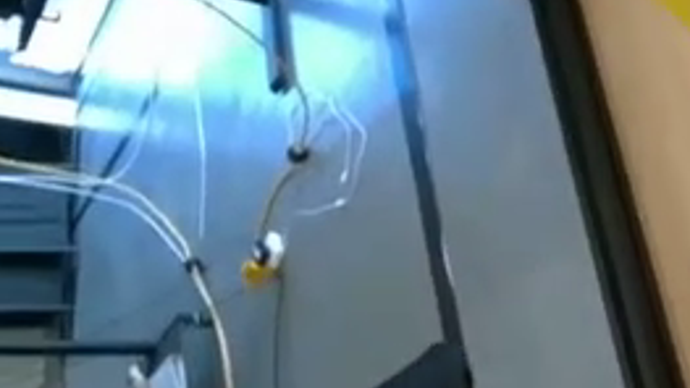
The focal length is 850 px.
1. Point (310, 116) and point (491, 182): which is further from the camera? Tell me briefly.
Point (310, 116).
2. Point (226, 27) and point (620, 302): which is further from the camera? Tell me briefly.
Point (226, 27).
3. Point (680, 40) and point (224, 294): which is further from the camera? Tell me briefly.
Point (224, 294).
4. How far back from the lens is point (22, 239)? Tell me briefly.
Roughly 3.51 m from the viewpoint.
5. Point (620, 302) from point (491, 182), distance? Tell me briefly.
Close to 1.30 m.
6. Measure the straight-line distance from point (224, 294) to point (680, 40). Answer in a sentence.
They're about 2.45 m apart.
